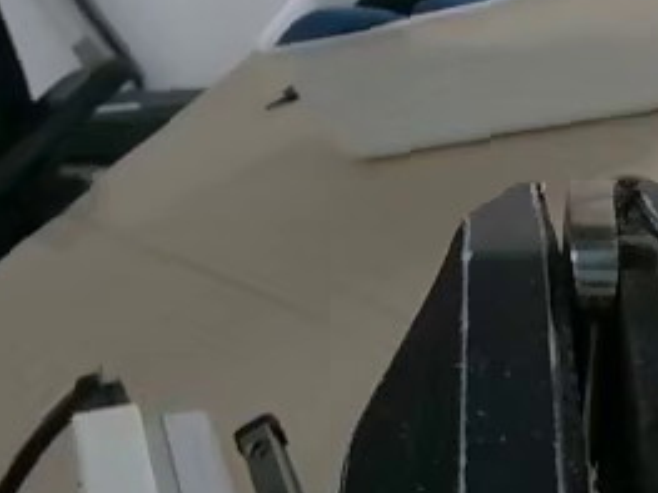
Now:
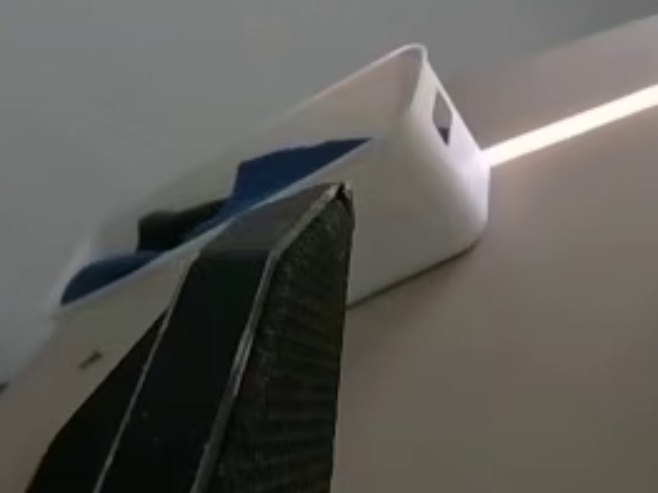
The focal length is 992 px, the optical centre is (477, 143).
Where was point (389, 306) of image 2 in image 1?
[630, 137]
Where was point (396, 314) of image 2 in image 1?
[638, 148]
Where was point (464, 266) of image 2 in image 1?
out of view
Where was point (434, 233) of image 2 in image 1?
out of view
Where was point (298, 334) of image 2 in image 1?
on the gripper
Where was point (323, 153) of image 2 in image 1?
out of view
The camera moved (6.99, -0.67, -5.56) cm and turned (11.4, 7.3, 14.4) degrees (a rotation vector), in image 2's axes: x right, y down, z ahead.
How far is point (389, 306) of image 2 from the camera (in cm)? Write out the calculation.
In image 1: (630, 137)
Lens distortion: small
Without the rotation = (630, 137) rotated by (-11.4, -7.3, -14.4) degrees = (523, 311)
Disparity in x = 523 - 389 = 134 px
Pixels from centre = 523 - 477 = 46 px
Depth = (focal length · move right - pixels from centre · move ahead) / disparity = (992 · 6.99 - 46 · (-5.56)) / 134 = (6934.08 - (-255.76)) / 134 = 7189.84 / 134 = 53.7 cm
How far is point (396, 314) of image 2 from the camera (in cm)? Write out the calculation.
In image 1: (638, 148)
Lens distortion: small
Without the rotation = (638, 148) rotated by (-11.4, -7.3, -14.4) degrees = (534, 320)
Disparity in x = 534 - 396 = 138 px
Pixels from centre = 534 - 477 = 57 px
Depth = (focal length · move right - pixels from centre · move ahead) / disparity = (992 · 6.99 - 57 · (-5.56)) / 138 = (6934.08 - (-316.92)) / 138 = 7251 / 138 = 52.5 cm
